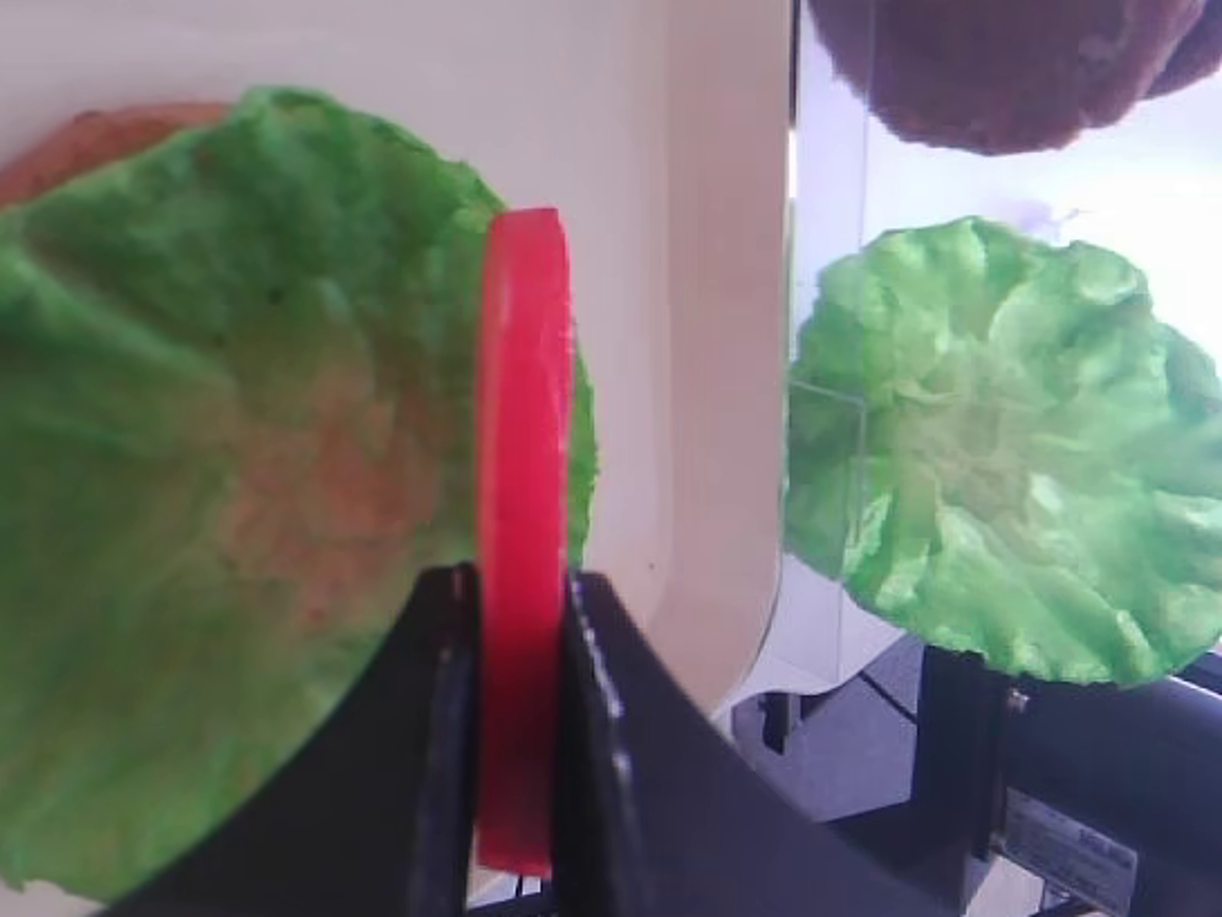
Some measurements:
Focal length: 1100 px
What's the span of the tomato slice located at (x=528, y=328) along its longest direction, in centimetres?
Roughly 6.7 cm.

